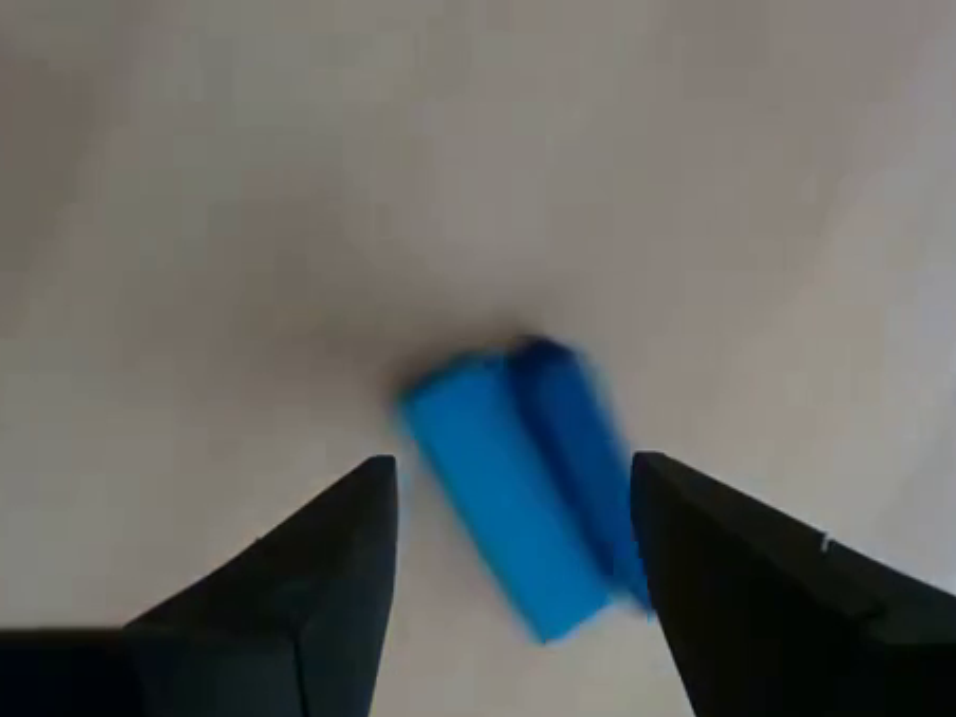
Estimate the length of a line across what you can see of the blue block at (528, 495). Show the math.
Real size ≈ 4.2 cm
Endpoints: (463, 526), (622, 451)
Size in pixels = √((622 − 463)² + (526 − 451)²) = 176 px
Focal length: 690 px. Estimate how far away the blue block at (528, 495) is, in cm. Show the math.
Distance from the camera = focal length × real size / size in pixels = 690 × 4.2 / 176 = 16.5 cm
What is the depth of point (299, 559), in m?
0.071
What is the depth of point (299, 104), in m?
0.149
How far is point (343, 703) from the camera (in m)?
0.075
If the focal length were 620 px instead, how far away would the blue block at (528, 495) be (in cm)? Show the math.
Distance from the camera = focal length × real size / size in pixels = 620 × 4.2 / 176 = 14.8 cm
